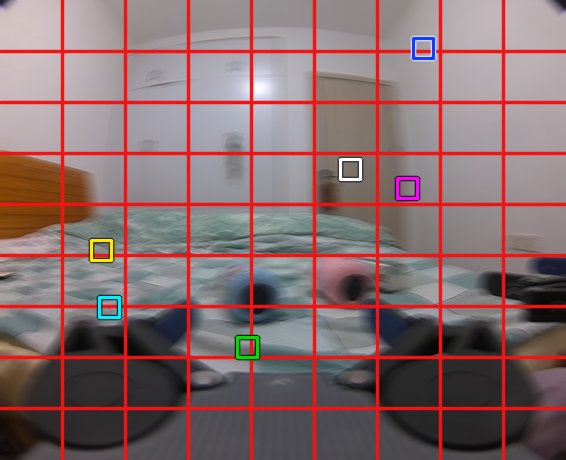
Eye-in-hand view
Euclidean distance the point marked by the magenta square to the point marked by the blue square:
1.4 m.
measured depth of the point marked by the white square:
2.4 m.
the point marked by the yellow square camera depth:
0.9 m.
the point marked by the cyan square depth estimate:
0.4 m.
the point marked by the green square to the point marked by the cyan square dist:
0.3 m.
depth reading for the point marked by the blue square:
1.7 m.
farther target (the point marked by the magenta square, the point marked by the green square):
The point marked by the magenta square.
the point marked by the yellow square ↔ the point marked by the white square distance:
2.2 m.
